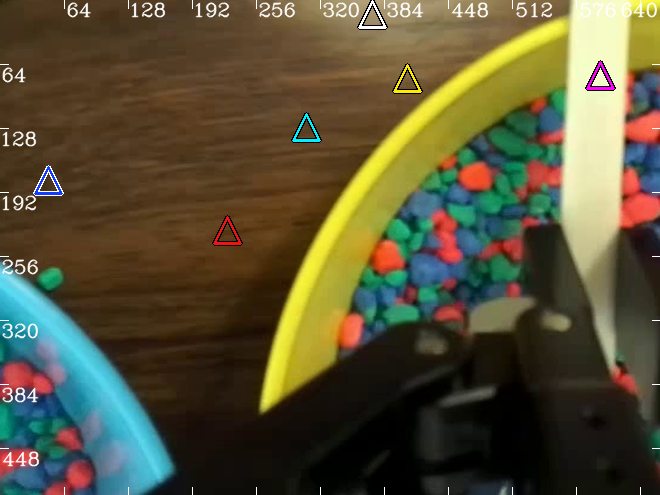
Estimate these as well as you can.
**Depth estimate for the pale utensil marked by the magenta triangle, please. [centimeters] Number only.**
15.8

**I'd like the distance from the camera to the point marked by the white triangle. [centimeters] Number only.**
21.5

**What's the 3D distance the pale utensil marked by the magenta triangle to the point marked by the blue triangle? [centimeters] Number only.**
12.9

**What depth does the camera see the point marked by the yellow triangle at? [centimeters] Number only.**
21.8

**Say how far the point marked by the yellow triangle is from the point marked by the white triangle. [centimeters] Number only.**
1.8

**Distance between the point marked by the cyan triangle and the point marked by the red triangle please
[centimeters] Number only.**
3.2

